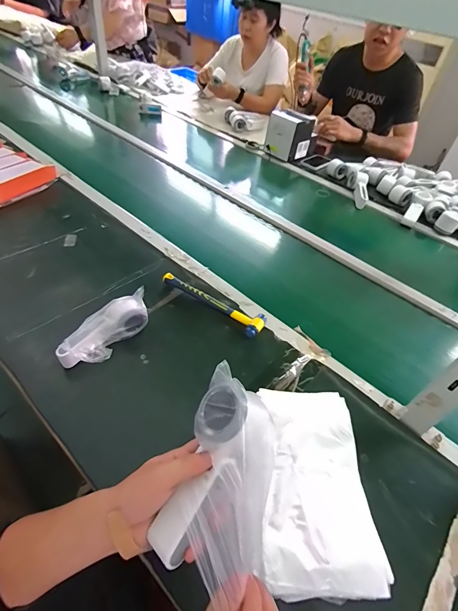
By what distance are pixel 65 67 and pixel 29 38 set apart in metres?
0.618

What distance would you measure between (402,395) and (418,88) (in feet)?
4.386

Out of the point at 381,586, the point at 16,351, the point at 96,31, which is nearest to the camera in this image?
the point at 381,586

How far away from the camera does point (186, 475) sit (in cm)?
31.0

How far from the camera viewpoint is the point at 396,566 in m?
0.419

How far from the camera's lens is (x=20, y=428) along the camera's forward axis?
4.067 ft

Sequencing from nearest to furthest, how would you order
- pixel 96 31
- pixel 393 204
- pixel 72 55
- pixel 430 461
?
pixel 430 461 < pixel 393 204 < pixel 96 31 < pixel 72 55

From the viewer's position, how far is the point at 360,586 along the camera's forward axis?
36.8 centimetres

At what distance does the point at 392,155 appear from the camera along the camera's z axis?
1.405 m

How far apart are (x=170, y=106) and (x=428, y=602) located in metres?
1.885

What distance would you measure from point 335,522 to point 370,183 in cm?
111.8

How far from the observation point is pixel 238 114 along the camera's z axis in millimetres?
1442

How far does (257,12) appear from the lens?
4.790 ft

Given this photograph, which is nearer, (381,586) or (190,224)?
(381,586)

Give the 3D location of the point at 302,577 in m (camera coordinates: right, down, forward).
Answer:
(0.082, 0.306, 0.367)

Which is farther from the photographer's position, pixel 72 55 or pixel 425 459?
pixel 72 55

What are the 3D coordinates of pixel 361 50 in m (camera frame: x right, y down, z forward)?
(0.553, -1.059, 1.357)

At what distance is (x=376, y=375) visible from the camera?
0.641 meters

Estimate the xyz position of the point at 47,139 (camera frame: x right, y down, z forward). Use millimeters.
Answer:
(-851, -776, 1527)

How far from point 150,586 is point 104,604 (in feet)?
0.265

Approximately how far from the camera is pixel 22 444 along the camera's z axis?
1212mm

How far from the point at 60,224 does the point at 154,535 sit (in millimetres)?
780

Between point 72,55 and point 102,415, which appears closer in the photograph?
point 102,415
